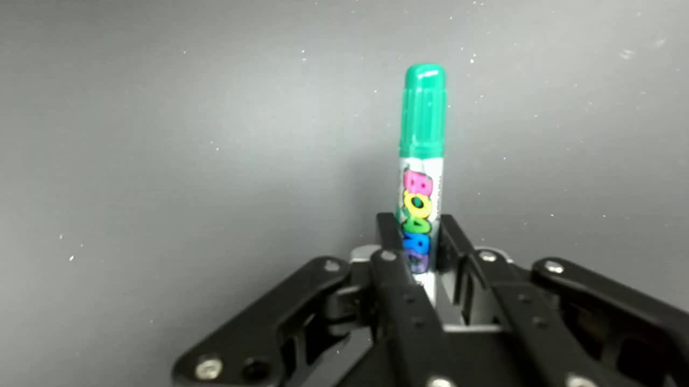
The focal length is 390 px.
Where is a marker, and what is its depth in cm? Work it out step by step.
Position in the image: (424, 101)
Opposite edges: (399, 182), (441, 184)
Apparent size = √((441 − 399)² + (184 − 182)²) = 42 px
Real size ≈ 1.6 cm
Distance from the camera = focal length × real size ÷ apparent size = 390 × 1.6 ÷ 42 = 14.9 cm
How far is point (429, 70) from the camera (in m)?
0.15
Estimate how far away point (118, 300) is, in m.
0.22
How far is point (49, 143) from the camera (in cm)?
21.7
